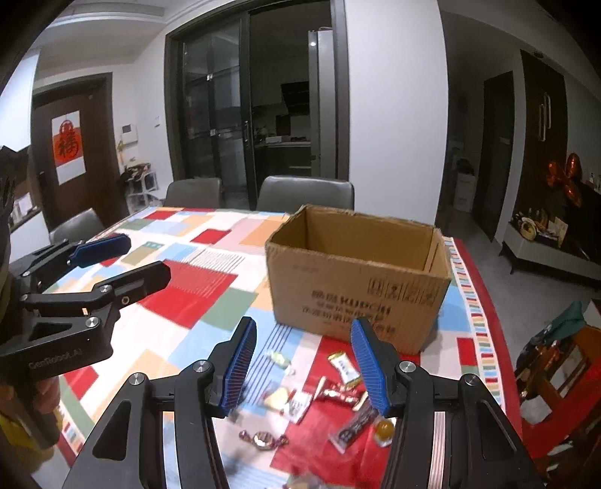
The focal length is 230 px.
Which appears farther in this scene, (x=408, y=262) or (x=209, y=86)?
(x=209, y=86)

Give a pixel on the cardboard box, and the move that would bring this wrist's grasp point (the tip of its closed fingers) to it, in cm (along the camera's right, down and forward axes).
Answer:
(361, 293), offset (6.7, 0.5, 13.9)

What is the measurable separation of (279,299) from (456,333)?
30.6 centimetres

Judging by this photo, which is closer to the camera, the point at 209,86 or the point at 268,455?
the point at 268,455

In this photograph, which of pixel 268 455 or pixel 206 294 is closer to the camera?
pixel 268 455

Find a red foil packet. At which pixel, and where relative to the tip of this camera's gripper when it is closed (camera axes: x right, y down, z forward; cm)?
(340, 393), offset (4.4, 12.7, 11.7)

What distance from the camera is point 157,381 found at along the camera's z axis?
0.224ft

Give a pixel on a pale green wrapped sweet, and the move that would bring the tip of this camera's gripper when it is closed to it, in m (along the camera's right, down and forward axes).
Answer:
(279, 358), offset (-0.035, 0.103, 0.174)

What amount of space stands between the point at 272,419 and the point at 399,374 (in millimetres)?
232

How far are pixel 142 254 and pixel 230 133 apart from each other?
1.379 m

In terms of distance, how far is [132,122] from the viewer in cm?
156.3

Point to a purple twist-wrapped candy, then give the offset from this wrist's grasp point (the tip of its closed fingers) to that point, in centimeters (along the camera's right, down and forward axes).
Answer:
[263, 439], offset (-4.6, 16.6, 7.1)

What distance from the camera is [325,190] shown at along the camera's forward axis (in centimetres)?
78.5

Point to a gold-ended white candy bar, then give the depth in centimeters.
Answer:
[344, 367], 28.6 centimeters

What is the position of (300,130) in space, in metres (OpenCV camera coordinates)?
(-0.052, -2.143, 3.451)

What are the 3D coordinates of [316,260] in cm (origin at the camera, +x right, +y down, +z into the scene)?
(1.5, 0.1, 26.7)

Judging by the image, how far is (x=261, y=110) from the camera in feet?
11.004

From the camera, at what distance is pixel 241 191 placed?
72.03 inches

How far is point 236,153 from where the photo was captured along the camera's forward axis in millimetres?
1648

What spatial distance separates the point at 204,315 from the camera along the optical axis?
38.8 cm

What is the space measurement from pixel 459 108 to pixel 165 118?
385.1 centimetres

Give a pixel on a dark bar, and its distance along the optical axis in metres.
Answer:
(353, 427), 0.205 metres

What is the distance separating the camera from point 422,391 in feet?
0.205
